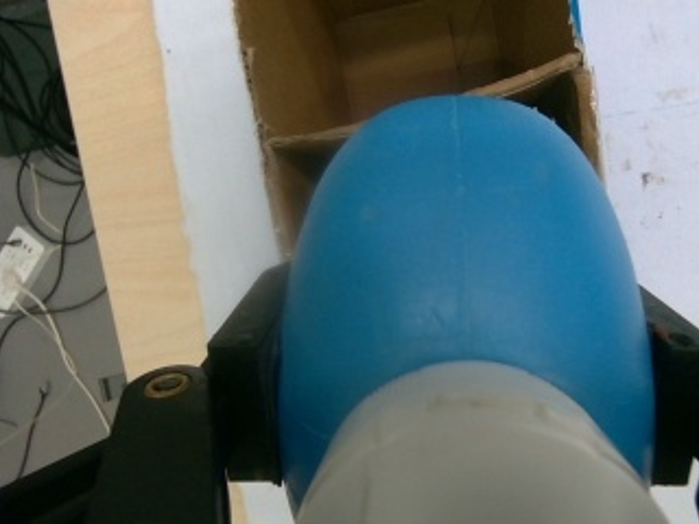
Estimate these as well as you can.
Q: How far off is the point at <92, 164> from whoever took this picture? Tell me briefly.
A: Somewhere near 14.5 inches.
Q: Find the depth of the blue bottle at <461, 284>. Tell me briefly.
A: I'd estimate 2.7 inches.
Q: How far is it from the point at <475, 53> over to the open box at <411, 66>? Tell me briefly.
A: Looks like 1.5 inches.
